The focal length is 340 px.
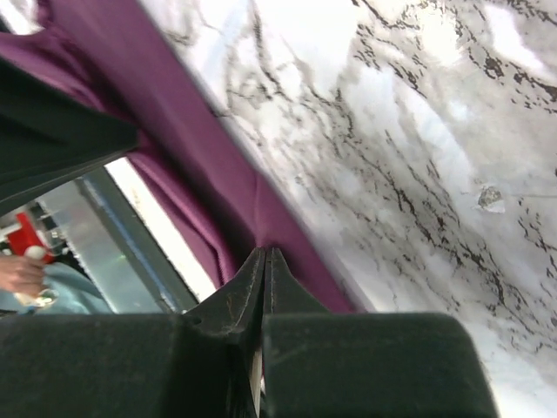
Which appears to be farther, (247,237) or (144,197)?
(144,197)

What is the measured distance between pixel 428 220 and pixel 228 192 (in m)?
0.097

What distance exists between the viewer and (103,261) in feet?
1.854

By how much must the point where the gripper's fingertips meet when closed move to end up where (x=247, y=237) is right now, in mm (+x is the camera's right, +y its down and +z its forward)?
(-11, -6, 27)

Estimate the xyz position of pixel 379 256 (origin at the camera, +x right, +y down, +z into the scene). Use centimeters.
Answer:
(3.8, 1.8, 13.1)

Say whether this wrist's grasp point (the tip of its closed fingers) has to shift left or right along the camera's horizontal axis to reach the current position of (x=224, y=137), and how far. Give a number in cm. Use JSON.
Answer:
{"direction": "left", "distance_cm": 2.0}

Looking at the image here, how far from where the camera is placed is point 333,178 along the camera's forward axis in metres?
0.128

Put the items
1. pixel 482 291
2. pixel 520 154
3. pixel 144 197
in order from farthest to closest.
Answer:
1. pixel 144 197
2. pixel 482 291
3. pixel 520 154

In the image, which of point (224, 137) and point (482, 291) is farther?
point (224, 137)

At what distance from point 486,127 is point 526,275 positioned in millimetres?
44

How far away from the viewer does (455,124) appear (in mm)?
89

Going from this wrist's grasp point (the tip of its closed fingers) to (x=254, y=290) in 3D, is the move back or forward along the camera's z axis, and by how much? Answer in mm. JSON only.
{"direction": "back", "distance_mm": 52}

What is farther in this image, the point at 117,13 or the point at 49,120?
the point at 117,13

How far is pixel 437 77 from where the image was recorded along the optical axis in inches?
3.42

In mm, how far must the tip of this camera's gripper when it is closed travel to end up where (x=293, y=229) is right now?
18

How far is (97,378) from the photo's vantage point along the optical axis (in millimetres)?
30

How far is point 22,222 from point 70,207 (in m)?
0.579

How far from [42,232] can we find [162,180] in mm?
795

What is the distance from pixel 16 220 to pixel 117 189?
855mm

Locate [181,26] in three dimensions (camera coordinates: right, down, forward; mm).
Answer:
(-43, -79, 146)

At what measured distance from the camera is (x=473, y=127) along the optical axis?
8.7 centimetres

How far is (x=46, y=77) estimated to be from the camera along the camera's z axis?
0.202m

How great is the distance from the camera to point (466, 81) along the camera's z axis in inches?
3.25

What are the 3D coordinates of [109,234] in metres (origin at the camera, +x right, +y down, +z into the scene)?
(-0.221, 0.031, 0.437)

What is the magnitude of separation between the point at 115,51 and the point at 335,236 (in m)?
0.152

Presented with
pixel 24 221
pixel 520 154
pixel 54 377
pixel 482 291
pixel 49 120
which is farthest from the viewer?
pixel 24 221

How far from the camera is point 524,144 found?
8.1 centimetres
